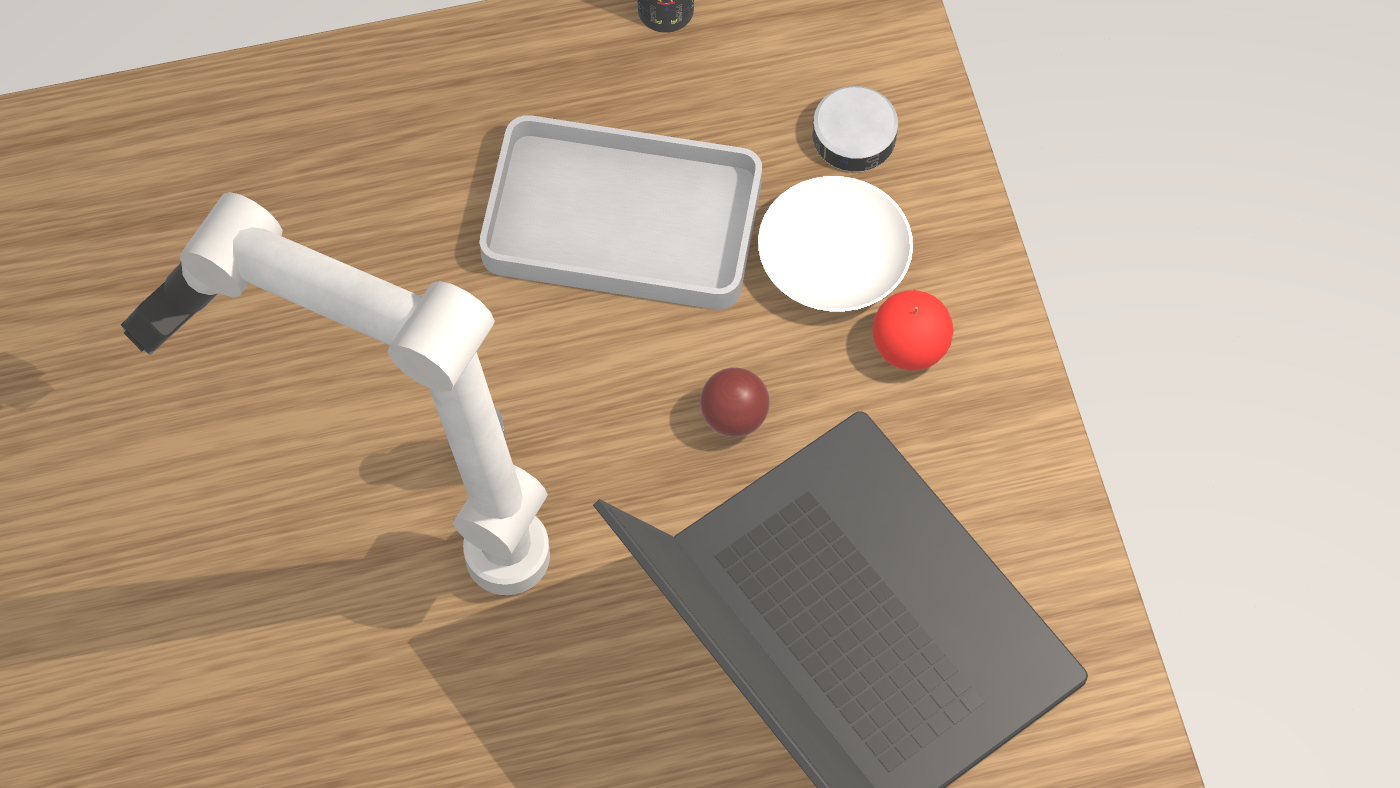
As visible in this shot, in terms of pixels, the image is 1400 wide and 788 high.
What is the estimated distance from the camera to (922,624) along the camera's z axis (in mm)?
2506

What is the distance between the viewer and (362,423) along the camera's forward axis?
2.61 m

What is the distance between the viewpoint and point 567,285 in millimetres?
2672

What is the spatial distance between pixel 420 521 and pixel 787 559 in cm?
35.0

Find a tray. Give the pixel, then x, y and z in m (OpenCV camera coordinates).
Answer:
(621, 212), at (-0.079, -0.182, 2.707)

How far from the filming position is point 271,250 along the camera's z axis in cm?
224.6

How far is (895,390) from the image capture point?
8.612ft

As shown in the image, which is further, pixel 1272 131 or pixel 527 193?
pixel 1272 131

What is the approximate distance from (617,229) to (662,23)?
240 millimetres

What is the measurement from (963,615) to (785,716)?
0.882ft

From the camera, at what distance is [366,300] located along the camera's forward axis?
2.19 m

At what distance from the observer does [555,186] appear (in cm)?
271.9

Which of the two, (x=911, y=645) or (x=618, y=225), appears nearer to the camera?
(x=911, y=645)

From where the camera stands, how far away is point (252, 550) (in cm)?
254.8

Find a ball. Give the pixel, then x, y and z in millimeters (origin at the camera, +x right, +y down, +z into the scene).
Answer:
[734,402], at (33, 8, 2548)

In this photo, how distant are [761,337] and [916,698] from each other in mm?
402

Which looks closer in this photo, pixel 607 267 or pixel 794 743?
pixel 794 743

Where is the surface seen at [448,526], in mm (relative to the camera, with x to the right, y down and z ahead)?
(-238, 125, 2560)

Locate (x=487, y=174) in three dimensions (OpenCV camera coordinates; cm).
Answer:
(-21.4, -22.1, 272.9)
